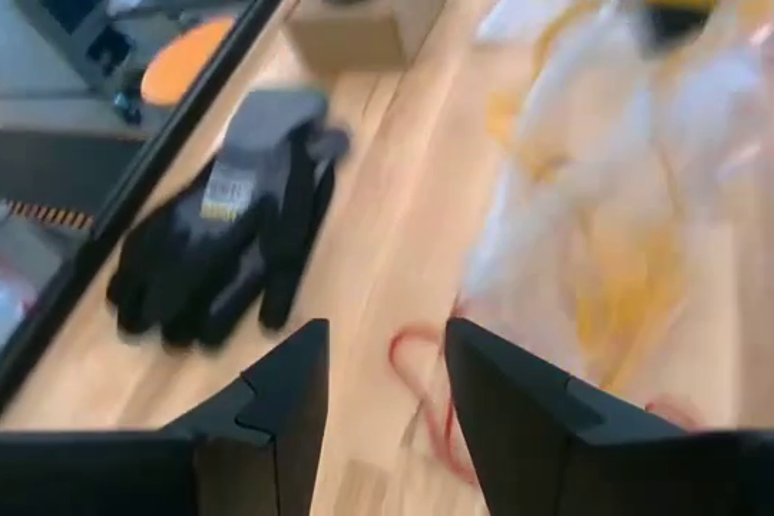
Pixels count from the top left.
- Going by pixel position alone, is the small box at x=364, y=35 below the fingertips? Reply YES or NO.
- NO
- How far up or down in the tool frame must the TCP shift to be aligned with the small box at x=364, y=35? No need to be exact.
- up 4 in
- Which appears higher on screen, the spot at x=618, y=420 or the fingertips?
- the fingertips
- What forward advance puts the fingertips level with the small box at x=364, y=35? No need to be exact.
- 12 in
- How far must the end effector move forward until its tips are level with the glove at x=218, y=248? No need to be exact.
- 8 in
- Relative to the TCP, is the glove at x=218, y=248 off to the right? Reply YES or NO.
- NO
